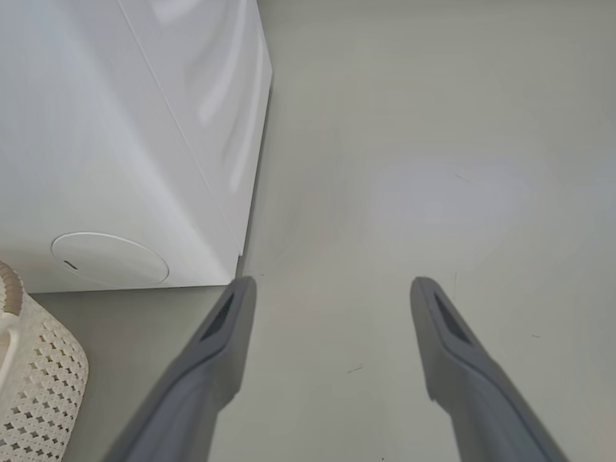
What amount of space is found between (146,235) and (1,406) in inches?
6.30

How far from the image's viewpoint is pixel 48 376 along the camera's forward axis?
340 mm

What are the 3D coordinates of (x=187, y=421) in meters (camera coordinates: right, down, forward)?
(-0.020, 0.031, 0.065)

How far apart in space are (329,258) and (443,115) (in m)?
0.282

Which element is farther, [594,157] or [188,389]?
[594,157]

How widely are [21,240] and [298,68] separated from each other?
50.2 cm

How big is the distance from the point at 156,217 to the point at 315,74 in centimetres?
45.1

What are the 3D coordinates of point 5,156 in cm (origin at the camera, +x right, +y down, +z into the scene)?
(-20.7, -5.1, 27.0)

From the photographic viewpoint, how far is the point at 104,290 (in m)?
0.459

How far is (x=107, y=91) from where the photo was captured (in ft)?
0.737

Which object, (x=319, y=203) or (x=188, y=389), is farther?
(x=319, y=203)

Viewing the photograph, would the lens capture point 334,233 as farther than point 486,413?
Yes

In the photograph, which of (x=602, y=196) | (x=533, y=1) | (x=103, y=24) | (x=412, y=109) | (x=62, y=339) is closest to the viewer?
(x=103, y=24)

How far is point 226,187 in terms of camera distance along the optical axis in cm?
40.4

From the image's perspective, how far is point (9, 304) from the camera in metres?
0.304

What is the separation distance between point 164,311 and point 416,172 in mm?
341

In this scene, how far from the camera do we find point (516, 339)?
360mm

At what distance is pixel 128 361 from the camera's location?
40.8 centimetres

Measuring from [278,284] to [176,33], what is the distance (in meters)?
0.257

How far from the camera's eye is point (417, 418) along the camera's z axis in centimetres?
33.5

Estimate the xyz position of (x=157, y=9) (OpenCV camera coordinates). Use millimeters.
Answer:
(-106, -156, 275)

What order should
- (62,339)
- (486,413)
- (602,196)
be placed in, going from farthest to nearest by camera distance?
(602,196), (62,339), (486,413)

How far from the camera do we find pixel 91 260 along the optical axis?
0.382 metres
